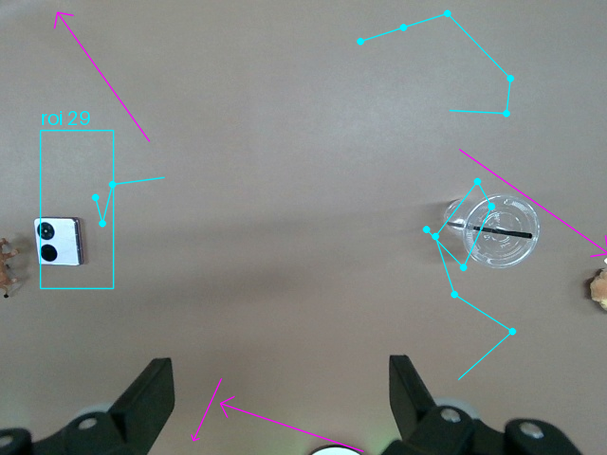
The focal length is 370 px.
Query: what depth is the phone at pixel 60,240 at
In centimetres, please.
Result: 65.3
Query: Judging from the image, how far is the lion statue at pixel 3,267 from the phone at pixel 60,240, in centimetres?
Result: 11.8
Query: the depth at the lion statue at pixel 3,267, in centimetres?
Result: 65.8
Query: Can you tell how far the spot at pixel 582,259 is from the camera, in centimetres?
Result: 61.5
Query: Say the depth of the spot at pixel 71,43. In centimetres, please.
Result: 60.4
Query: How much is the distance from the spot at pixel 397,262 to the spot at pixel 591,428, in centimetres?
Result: 47.9
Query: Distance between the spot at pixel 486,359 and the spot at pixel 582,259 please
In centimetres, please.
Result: 23.8
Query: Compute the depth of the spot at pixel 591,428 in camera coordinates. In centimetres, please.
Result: 67.0
